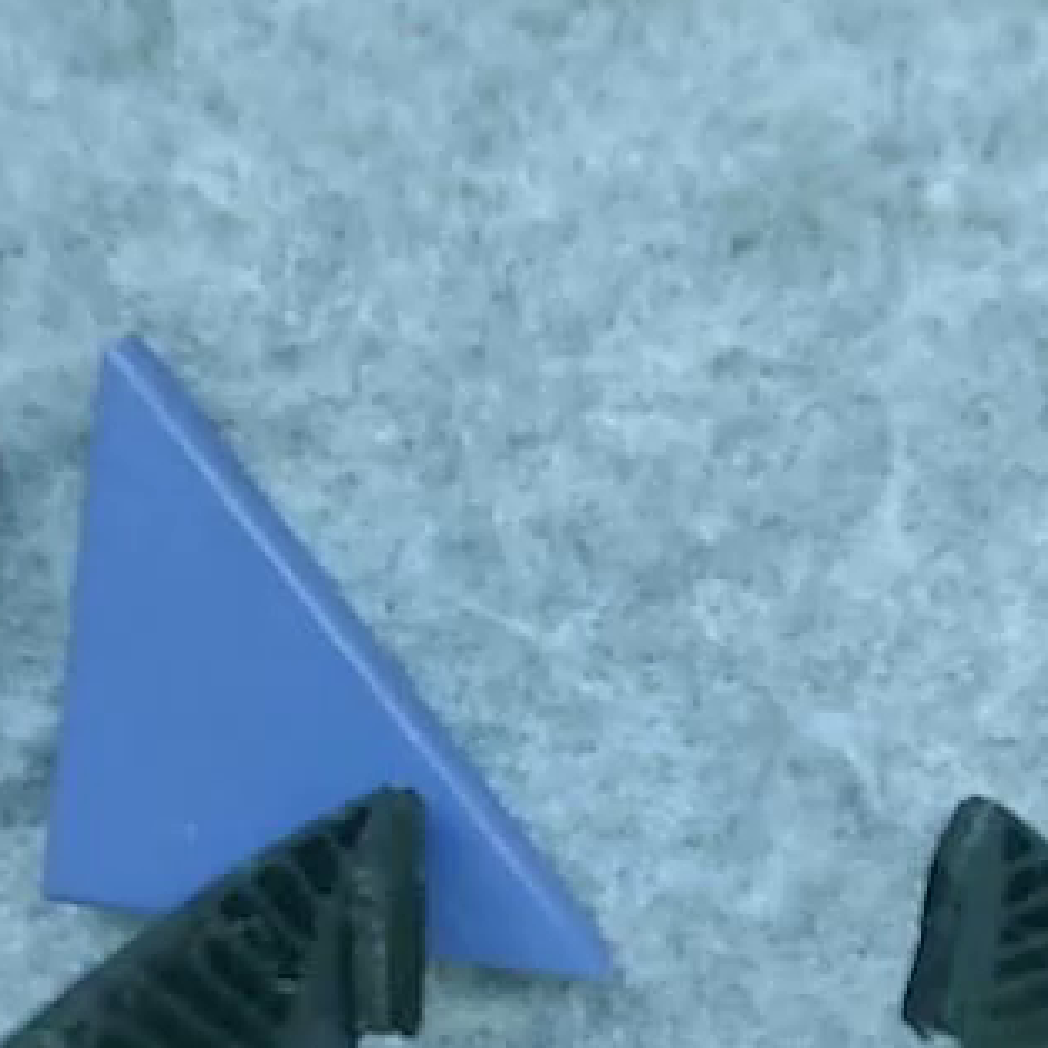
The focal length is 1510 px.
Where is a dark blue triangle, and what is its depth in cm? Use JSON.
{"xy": [215, 671], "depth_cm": 12.6}
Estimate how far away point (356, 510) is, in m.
0.129
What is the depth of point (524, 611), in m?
0.130
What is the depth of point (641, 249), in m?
0.126
